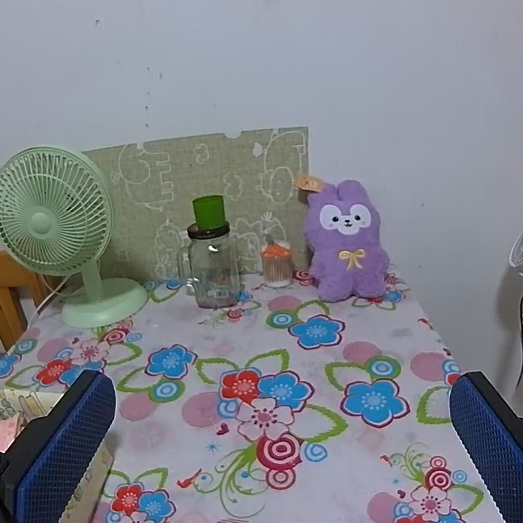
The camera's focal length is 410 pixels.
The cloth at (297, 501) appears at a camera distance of thirty-three centimetres.
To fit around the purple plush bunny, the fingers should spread twelve centimetres.
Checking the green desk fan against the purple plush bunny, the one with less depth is the green desk fan.
